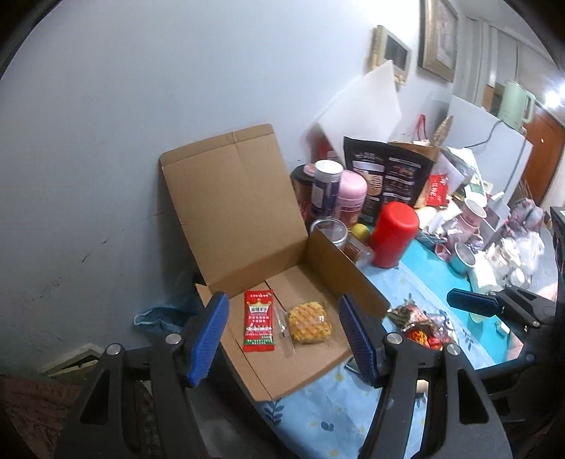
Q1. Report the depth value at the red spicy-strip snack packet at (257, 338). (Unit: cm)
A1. 38

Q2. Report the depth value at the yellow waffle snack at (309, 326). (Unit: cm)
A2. 38

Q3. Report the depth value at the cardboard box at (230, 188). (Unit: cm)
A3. 37

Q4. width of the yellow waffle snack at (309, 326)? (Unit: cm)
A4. 8

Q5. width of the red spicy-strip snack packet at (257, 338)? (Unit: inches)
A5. 2

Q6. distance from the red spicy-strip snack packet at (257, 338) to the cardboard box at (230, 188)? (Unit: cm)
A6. 28

